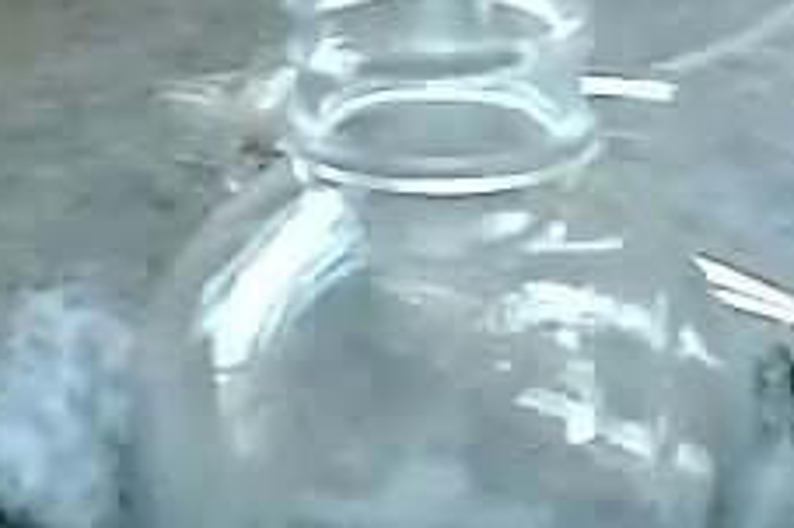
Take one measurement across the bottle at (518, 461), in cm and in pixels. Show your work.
Real span ≈ 4.1 cm
Edge pixels: (138, 461), (725, 461)
Apparent span = 725 − 138 = 587 px
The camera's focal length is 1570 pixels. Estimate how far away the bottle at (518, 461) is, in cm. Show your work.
Depth = focal length × real span ÷ apparent span = 1570 × 4.1 ÷ 587 = 11.0 cm
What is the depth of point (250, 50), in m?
0.417
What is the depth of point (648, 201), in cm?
34.8
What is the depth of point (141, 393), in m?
0.116
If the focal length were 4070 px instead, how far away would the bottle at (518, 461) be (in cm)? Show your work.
Depth = focal length × real span ÷ apparent span = 4070 × 4.1 ÷ 587 = 28.4 cm
